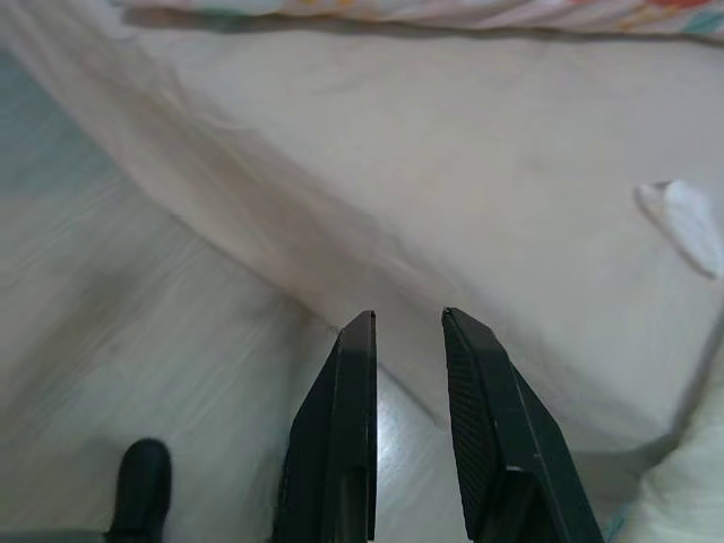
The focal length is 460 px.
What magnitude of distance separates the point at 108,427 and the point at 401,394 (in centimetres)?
40.4

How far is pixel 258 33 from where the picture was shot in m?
0.368

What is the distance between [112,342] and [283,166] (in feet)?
1.490

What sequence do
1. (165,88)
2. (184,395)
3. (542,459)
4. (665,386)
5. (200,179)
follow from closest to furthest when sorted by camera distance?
(542,459), (665,386), (165,88), (200,179), (184,395)

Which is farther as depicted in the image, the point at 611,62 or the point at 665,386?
the point at 611,62

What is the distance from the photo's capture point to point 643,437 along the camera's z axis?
1.018 feet

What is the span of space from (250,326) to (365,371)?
1.992ft

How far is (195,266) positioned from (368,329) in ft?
2.092

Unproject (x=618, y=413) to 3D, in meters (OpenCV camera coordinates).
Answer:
(0.176, 0.102, 0.313)

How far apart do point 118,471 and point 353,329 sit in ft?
2.155

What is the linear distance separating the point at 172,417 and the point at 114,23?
1.591 feet

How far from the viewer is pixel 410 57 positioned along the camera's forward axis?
0.377 metres

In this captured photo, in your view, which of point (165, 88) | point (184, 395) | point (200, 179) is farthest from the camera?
point (184, 395)

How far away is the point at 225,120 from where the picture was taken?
0.362m

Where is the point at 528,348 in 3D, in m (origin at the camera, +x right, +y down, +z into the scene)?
(0.118, 0.059, 0.325)

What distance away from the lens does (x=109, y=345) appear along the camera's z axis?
0.647 metres

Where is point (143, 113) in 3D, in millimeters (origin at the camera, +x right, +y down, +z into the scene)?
(-210, -145, 431)

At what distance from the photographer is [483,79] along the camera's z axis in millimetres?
378

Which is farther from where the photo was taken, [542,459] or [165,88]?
[165,88]

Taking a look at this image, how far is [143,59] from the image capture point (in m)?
0.371

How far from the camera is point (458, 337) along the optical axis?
94mm

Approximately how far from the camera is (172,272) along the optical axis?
0.680 meters

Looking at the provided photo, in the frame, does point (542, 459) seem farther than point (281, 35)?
No
